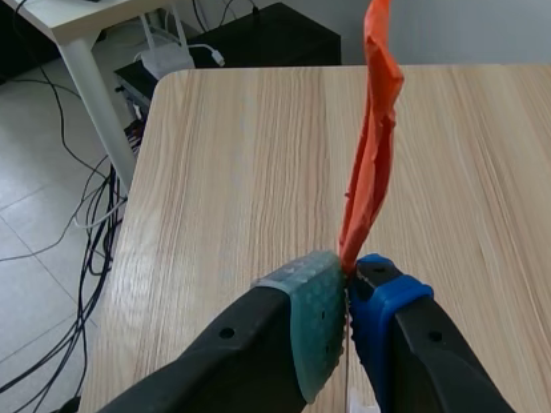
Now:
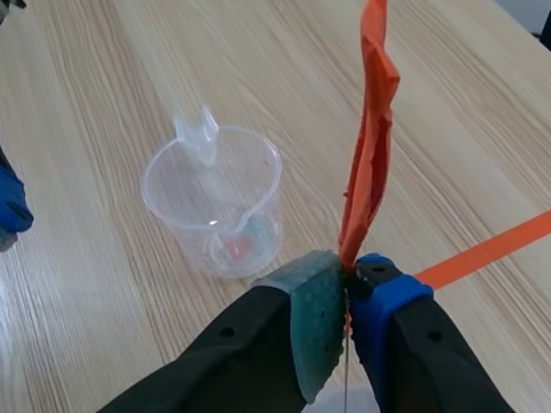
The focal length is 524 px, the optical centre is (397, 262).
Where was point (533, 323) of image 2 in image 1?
out of view
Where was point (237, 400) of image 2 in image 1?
on the gripper
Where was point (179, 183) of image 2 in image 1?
out of view
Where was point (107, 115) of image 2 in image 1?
hidden
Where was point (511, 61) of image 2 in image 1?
out of view
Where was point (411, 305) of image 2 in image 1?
on the gripper
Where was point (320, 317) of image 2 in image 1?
on the gripper
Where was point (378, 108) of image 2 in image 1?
on the gripper
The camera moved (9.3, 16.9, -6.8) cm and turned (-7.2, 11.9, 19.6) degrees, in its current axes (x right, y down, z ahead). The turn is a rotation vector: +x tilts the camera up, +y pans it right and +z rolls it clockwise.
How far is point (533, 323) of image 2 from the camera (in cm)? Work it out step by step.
Same point in image 1: out of view, so can't triangulate
Depth by eye ≈ 40.1 cm
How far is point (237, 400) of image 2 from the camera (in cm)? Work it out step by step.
Same point in image 1: it moves with the camera, so can't triangulate
Depth by eye ≈ 8.3 cm
